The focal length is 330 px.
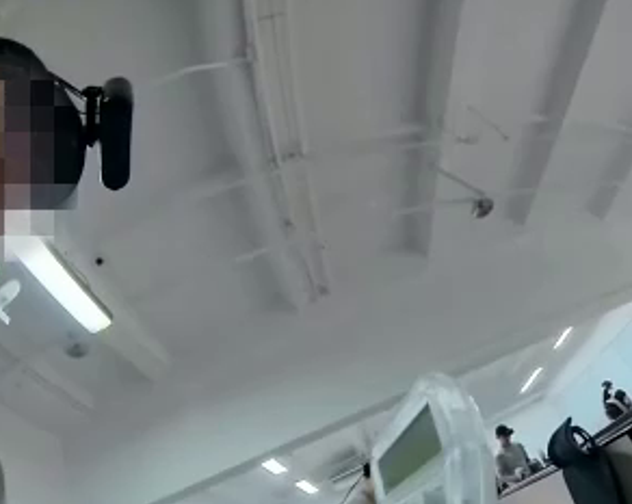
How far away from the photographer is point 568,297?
279.5 centimetres

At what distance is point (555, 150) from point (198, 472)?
468.8cm

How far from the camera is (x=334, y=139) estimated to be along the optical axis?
2.690m

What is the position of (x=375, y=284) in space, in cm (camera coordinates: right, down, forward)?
(58.0, 31.3, 332.5)

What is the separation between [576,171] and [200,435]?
492.7 centimetres

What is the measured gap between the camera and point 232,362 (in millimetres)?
3026

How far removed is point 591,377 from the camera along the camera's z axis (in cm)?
397.3

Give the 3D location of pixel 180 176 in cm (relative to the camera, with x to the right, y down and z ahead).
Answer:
(-95.8, -55.1, 254.5)

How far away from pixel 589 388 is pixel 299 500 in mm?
6185

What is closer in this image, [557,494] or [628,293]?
[557,494]

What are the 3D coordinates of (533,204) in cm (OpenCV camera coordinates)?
(248.0, -74.2, 345.0)

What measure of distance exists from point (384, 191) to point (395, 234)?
1.762 feet

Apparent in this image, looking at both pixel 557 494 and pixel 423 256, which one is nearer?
pixel 557 494

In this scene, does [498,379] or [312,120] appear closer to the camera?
[312,120]

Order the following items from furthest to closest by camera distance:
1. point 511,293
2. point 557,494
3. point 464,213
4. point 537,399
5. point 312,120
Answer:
point 537,399 > point 464,213 > point 511,293 > point 312,120 > point 557,494

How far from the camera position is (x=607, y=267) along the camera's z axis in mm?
3001

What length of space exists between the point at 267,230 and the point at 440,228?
177.9cm

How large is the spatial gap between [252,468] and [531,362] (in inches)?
191.75

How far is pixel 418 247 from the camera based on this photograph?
3535mm

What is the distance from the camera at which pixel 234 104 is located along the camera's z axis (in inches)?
83.17

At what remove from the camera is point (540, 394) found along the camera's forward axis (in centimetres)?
464.0

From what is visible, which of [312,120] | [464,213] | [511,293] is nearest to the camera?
[312,120]

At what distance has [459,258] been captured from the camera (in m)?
3.402
